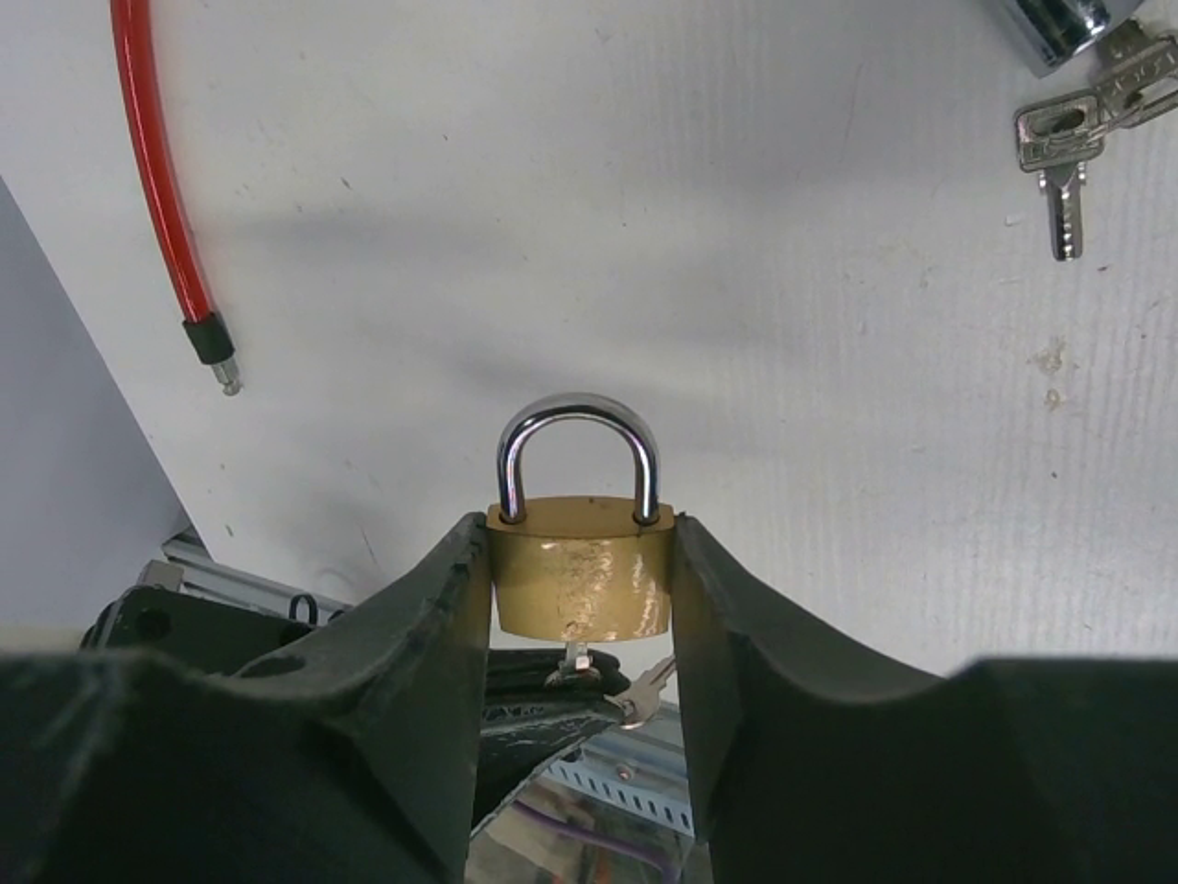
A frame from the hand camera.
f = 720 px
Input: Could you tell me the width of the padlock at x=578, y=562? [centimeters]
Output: It measures about 3.7 cm.
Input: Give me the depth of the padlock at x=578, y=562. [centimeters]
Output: Around 13.7 cm.
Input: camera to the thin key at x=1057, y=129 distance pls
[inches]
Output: Close to 6.9 in.
